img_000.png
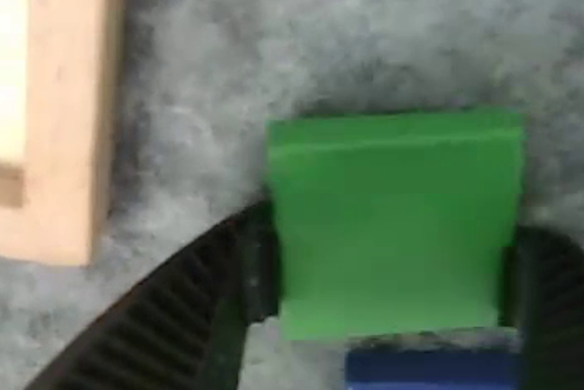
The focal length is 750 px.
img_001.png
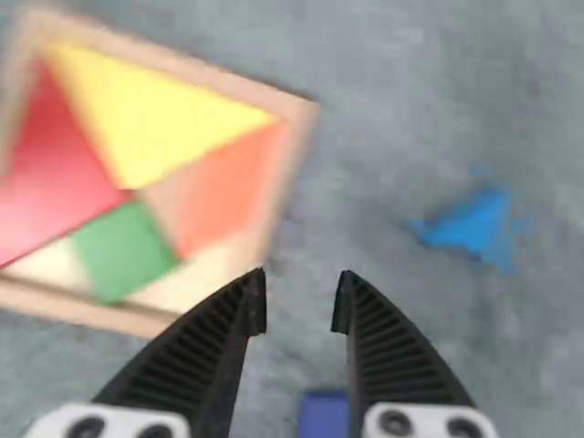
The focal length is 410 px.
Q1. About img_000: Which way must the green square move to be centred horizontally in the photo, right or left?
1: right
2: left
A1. 2

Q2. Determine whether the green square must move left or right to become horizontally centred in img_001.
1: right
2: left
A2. 1

